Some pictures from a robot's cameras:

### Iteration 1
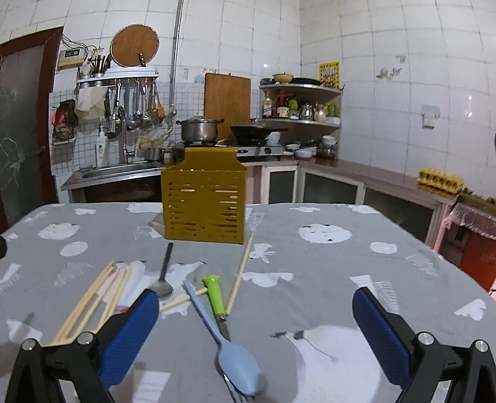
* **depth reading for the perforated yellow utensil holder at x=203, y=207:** 41 centimetres
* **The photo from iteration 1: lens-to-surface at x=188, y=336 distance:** 21 centimetres

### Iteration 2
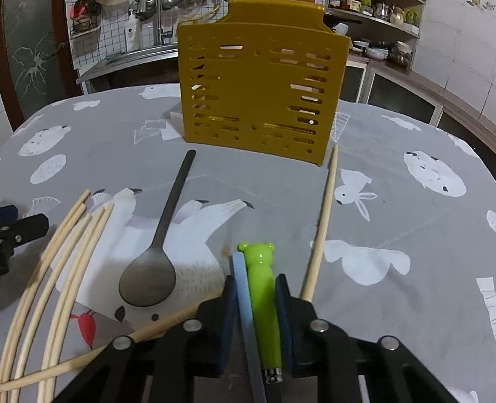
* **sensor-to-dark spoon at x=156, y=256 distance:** 14 centimetres
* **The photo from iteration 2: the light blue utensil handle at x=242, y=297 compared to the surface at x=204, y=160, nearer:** the light blue utensil handle at x=242, y=297
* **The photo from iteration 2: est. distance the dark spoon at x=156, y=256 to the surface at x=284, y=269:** 8 centimetres
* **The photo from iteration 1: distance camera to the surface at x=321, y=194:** 158 centimetres
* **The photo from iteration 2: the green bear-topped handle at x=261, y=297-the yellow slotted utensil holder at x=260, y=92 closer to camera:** the green bear-topped handle
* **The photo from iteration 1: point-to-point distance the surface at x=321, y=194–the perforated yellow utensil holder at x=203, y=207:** 131 centimetres
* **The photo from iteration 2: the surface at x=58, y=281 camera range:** 12 centimetres
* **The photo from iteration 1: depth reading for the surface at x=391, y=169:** 161 centimetres
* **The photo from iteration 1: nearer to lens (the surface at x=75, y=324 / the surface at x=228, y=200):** the surface at x=75, y=324
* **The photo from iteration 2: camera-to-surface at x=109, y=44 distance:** 101 centimetres
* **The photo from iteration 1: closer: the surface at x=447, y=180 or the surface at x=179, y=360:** the surface at x=179, y=360
